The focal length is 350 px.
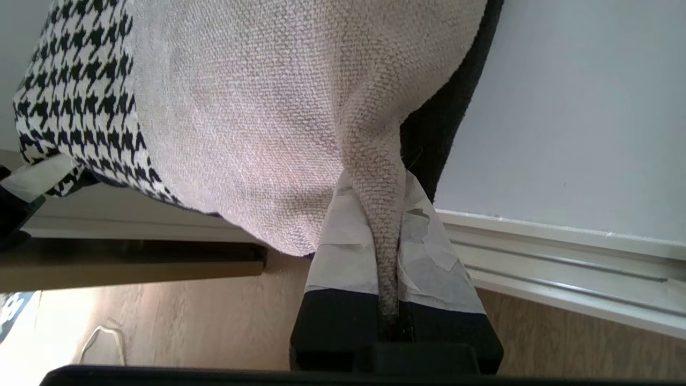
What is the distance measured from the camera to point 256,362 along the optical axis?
0.984 m

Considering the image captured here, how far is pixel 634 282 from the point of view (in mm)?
496

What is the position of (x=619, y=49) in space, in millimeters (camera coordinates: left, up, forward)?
(-408, 213, 509)

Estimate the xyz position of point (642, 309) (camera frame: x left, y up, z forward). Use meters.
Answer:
(-0.427, -0.165, 0.491)

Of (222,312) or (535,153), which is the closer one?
(535,153)

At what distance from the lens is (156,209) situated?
62.6 centimetres

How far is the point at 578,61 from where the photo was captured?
21.16 inches

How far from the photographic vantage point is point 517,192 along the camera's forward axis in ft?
1.906

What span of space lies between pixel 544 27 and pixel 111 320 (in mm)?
1860

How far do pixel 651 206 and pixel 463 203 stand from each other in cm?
26.0

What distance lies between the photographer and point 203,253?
89.4 centimetres

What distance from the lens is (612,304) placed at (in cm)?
51.5

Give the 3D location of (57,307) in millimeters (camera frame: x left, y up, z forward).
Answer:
(1555, -618, 1863)

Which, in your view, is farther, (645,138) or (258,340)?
(258,340)

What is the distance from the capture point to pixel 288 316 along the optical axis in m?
0.910

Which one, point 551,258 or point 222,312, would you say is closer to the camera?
point 551,258

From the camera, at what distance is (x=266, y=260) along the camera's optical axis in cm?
96.6

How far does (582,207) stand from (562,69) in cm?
22.1

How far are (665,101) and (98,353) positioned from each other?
215.0cm

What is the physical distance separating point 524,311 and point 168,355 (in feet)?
4.029

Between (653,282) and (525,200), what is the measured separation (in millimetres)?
197
